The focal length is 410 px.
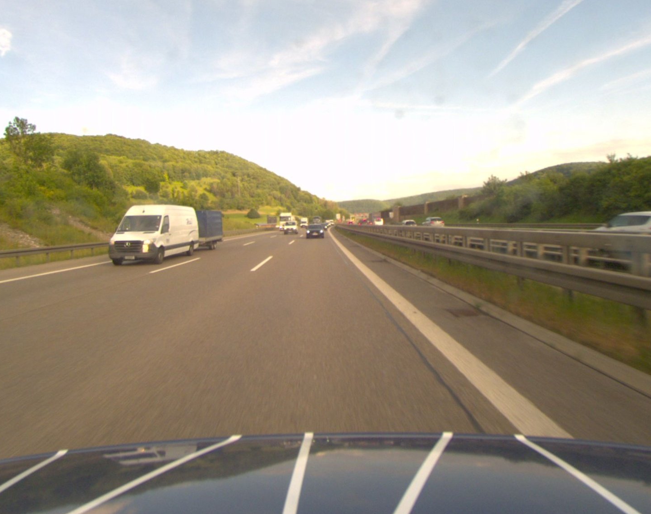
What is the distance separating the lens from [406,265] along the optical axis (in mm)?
13679

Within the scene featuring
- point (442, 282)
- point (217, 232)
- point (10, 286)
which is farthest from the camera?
point (217, 232)

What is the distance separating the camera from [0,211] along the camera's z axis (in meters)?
27.5

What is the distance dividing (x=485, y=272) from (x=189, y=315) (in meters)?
5.62

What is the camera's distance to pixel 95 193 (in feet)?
140

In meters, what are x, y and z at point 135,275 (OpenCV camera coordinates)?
(-6.56, 0.62, 13.87)

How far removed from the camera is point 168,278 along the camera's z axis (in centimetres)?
1308

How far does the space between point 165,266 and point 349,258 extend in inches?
310

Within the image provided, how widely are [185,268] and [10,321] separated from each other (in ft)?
27.5

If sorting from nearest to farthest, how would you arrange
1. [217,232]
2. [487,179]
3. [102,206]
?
[217,232] < [102,206] < [487,179]

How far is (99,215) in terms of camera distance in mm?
39405

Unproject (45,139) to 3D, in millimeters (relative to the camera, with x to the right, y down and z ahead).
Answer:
(-44489, -18661, 62026)

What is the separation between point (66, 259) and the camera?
70.7 feet

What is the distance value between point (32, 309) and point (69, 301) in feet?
2.92

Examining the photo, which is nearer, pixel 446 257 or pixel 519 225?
pixel 446 257

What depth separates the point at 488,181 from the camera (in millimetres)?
74358

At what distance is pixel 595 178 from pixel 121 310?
42.0 metres

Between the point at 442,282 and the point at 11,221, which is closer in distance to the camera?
the point at 442,282

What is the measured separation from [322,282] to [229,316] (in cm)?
398

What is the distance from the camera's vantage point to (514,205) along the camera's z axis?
50988 mm

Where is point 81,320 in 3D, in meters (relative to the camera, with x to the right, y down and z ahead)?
(-4.51, 1.15, 7.48)

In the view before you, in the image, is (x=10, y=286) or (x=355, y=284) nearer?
(x=355, y=284)

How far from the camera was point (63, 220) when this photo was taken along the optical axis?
3146 centimetres
